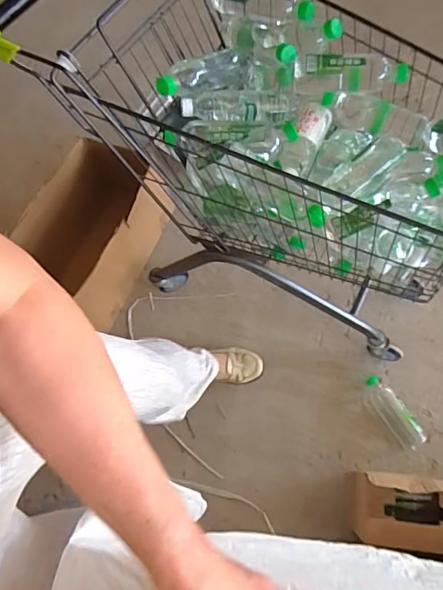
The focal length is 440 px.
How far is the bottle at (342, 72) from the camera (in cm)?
78.9
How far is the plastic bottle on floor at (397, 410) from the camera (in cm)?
115.2
